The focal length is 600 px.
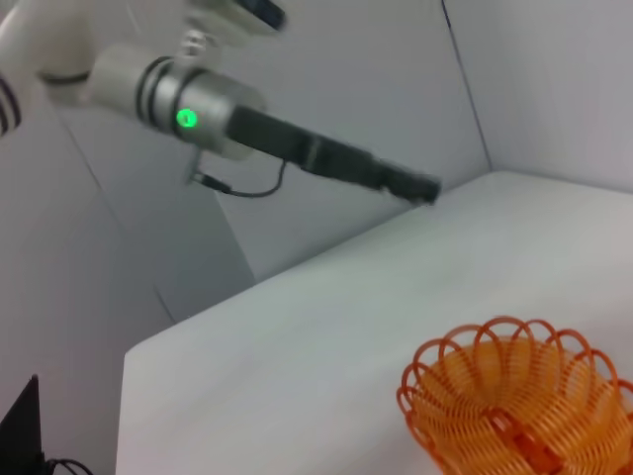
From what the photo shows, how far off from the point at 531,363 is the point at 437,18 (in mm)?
586

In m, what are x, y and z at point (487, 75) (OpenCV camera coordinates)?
(0.224, -0.223, 0.825)

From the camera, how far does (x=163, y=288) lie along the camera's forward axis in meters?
1.199

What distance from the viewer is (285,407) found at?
531 mm

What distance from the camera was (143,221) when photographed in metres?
1.157

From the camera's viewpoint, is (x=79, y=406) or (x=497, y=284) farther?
(x=79, y=406)

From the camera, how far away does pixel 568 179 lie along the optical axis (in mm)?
753

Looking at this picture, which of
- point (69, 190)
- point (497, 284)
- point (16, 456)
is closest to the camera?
point (497, 284)

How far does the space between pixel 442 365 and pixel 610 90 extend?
0.370 meters

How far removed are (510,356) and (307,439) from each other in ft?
0.559

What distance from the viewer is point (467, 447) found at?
0.383 meters

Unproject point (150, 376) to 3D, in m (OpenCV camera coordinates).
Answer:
(-0.202, 0.162, 0.707)

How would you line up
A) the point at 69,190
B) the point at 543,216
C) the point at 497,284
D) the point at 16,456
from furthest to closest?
1. the point at 69,190
2. the point at 16,456
3. the point at 543,216
4. the point at 497,284

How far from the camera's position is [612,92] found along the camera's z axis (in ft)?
2.033

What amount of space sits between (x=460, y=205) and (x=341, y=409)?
0.416 meters

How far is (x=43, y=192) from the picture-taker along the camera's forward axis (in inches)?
43.47

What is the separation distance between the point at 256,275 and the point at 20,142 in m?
0.535

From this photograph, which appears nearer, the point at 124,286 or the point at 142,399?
the point at 142,399

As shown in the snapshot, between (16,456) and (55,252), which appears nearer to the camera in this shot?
(16,456)

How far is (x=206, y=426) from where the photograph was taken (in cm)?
55.5

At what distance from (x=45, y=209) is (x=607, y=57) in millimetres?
951

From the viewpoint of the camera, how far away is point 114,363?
121.2 cm

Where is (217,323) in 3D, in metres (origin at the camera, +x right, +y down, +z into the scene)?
(-0.138, 0.109, 0.777)
